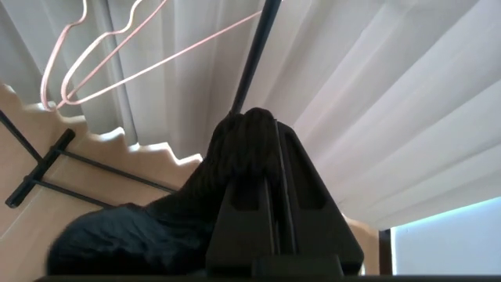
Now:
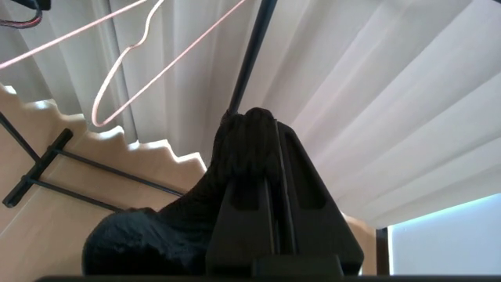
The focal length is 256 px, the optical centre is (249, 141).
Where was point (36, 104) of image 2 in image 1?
[37, 106]
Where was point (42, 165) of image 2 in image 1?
[45, 166]
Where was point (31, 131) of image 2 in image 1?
[33, 132]
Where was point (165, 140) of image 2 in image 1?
[166, 143]
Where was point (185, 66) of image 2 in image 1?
[187, 67]
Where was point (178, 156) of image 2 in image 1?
[178, 158]
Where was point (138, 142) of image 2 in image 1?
[138, 144]
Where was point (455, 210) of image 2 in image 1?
[459, 212]
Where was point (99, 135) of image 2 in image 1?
[100, 137]
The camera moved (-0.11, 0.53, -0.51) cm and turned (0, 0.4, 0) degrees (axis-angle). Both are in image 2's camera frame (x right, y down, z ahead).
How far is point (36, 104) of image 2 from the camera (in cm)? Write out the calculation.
Same point in image 1: (37, 106)
Lens distortion: small
Without the rotation = (37, 106) rotated by (0, -0.4, 0) degrees = (34, 106)
Disparity in x = 34 - 36 = -2 px, too small to triangulate
Depth by eye ≈ 132.4 cm
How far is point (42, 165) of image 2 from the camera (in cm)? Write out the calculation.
Same point in image 1: (45, 166)
Lens distortion: small
Without the rotation = (45, 166) rotated by (0, -0.4, 0) degrees = (42, 166)
Disparity in y = 166 - 165 = 1 px, too small to triangulate
Depth by eye ≈ 115.9 cm
